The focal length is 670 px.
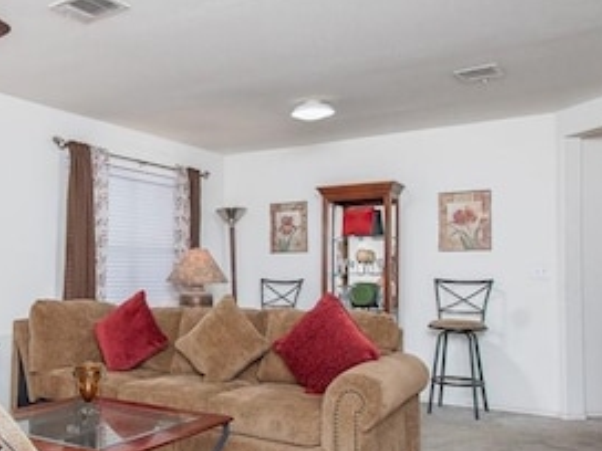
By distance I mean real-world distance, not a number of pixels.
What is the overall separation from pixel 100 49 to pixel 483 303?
3728mm

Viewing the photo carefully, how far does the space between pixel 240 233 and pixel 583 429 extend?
10.9 feet

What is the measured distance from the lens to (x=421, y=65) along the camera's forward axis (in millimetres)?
4200

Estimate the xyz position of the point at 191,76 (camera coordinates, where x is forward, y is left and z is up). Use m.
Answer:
(4.13, 0.69, 0.91)

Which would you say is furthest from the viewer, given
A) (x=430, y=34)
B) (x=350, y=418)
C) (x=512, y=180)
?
(x=512, y=180)

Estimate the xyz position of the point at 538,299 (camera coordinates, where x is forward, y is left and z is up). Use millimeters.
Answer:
(5656, -1759, -595)

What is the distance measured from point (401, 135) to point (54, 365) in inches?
142

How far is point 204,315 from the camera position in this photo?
4.18m

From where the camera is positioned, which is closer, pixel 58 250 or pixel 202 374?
pixel 202 374

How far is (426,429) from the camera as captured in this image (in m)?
4.90

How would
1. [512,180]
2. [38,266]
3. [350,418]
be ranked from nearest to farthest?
[350,418] < [38,266] < [512,180]

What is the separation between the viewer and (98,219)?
16.1ft

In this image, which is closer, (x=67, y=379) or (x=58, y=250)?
(x=67, y=379)

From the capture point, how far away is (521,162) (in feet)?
18.8

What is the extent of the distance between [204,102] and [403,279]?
95.6 inches

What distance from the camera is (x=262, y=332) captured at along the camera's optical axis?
4070 millimetres

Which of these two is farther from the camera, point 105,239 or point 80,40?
point 105,239

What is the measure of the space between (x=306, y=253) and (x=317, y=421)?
130 inches

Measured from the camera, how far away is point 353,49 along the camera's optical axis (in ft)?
12.6

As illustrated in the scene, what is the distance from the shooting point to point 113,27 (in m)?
3.26

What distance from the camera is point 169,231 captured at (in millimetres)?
5966

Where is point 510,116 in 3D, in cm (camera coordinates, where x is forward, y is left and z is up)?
(569, -152, 82)

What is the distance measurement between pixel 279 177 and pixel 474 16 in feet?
10.9
